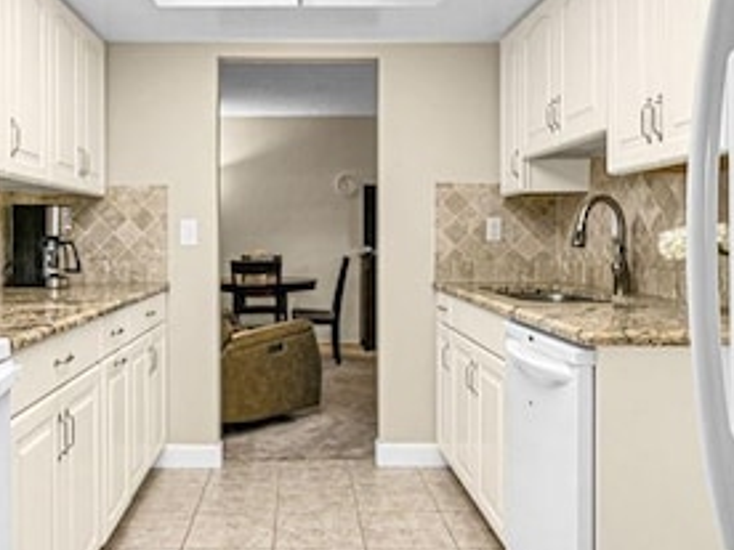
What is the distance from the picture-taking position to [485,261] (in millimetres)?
4212

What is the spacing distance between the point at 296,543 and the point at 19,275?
163 centimetres

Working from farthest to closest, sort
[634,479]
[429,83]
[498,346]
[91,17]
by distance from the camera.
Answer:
[429,83] → [91,17] → [498,346] → [634,479]

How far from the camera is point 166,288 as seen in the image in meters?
3.93

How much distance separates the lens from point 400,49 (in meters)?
4.11

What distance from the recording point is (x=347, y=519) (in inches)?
130

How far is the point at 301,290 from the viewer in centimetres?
793

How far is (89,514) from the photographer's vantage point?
250 cm

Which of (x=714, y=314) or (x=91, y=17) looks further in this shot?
(x=91, y=17)

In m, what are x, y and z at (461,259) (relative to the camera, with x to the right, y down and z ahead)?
(0.46, -0.08, 4.19)

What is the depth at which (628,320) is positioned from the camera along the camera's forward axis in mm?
2231

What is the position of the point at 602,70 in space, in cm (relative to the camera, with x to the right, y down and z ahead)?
(77, -68, 280)

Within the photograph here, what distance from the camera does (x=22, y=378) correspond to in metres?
1.84

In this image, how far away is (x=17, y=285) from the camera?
343 cm

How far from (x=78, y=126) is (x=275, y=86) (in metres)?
3.38

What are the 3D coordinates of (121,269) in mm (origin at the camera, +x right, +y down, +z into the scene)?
(-1250, -28, 4033)

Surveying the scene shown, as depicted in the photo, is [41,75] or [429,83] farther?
[429,83]

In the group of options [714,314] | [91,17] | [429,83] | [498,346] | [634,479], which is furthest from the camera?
[429,83]

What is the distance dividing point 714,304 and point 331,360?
682 centimetres

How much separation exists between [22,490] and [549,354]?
4.38ft

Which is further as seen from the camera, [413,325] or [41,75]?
[413,325]

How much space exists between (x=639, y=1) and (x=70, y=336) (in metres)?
1.93

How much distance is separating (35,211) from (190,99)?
1.00 meters
